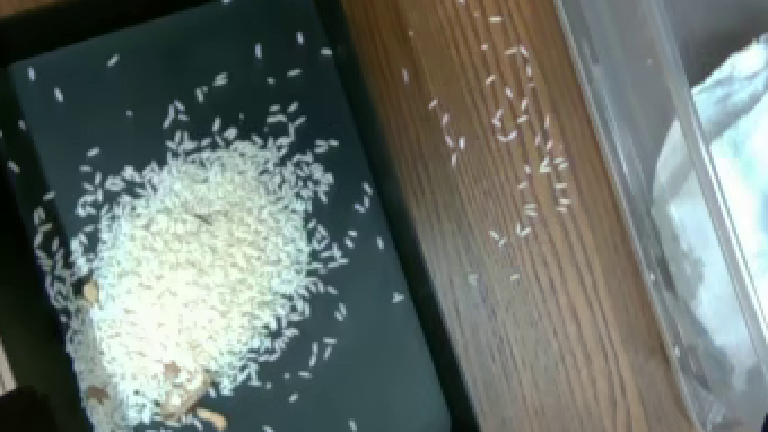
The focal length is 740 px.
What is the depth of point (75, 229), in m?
0.352
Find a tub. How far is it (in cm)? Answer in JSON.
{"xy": [597, 30], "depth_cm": 37.4}
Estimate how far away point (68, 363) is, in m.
0.353
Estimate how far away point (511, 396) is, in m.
0.381
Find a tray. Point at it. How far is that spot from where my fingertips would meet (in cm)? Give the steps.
Where the fingertips would meet: pixel (409, 430), depth: about 9.5 cm
Tray: pixel (346, 148), depth: about 36.6 cm
Forward = object depth - fingertip depth = 36.6 - 9.5 = 27.1 cm
Right of the fingertips: about -3.4 cm
Down from the fingertips: about -4.5 cm
Total distance = sqrt(forward^2 + right^2 + down^2) = sqrt(27.1^2 + (-3.4)^2 + (-4.5)^2) = 27.7 cm
